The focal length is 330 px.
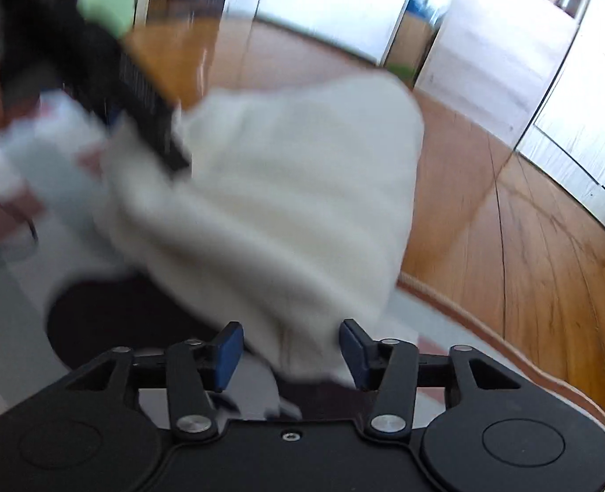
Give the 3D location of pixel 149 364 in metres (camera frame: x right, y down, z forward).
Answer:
(-0.043, 0.033, 0.081)

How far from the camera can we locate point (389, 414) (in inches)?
2.37

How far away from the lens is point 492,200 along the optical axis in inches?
23.15

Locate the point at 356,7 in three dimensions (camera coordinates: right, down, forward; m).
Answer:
(0.238, -0.991, 1.101)

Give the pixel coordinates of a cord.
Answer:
(33, 229)

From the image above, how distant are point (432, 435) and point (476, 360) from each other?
1.56 inches

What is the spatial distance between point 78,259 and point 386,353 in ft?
0.794

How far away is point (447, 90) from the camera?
3.426ft

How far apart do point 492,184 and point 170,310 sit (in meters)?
0.719

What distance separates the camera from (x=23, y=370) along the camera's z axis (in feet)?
0.477

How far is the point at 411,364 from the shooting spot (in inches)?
3.27

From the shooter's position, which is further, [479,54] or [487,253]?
[479,54]

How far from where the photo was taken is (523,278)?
41.8 cm

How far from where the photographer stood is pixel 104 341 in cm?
18.5

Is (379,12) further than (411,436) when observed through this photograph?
Yes

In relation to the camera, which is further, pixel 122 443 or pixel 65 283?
pixel 65 283

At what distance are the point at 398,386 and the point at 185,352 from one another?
2.37 inches

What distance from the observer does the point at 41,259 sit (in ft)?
0.683
